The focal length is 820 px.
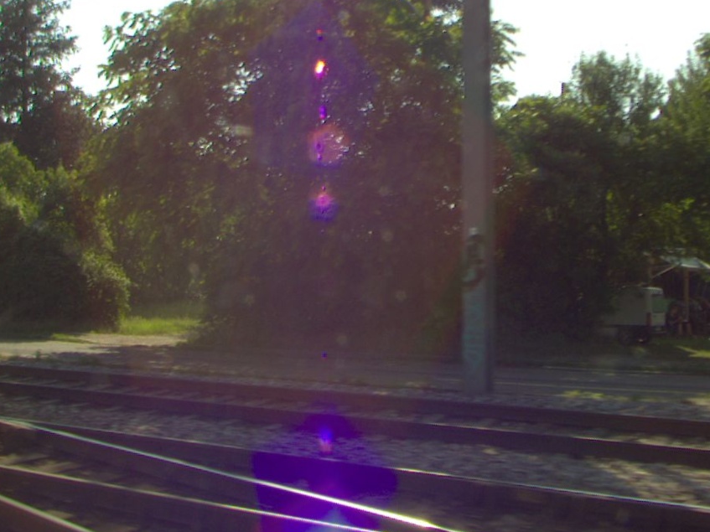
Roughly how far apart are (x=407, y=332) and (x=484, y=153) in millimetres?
8806

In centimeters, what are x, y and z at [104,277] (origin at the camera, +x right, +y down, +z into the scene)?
(-867, 40, 2801)

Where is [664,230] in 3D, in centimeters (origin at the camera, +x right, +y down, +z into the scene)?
(801, -89, 2184)

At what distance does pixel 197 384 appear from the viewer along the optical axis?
11.9m

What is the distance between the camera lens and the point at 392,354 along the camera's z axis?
18.3 metres

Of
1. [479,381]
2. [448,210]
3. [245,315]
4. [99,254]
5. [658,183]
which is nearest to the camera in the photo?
[479,381]

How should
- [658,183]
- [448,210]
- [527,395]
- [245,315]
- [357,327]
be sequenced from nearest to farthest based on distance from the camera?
[527,395]
[448,210]
[658,183]
[357,327]
[245,315]

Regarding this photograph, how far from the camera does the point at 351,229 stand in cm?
1801

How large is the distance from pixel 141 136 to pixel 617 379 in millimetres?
11028

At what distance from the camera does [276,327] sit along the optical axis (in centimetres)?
2128

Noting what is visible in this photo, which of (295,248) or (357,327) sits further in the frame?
(357,327)

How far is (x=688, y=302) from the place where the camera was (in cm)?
3143

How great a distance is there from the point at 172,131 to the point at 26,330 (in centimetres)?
999

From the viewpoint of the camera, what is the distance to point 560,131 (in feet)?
62.8

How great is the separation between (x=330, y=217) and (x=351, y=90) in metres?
2.83

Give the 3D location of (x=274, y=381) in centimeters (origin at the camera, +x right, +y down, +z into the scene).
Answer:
(-127, 176, 1291)

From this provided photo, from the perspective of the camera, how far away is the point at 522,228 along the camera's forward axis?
21.0 meters

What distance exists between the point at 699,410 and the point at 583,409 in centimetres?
127

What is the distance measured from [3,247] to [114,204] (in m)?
6.55

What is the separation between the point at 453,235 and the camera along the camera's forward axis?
61.8ft

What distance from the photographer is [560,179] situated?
17853mm

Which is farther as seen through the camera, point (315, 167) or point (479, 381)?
point (315, 167)
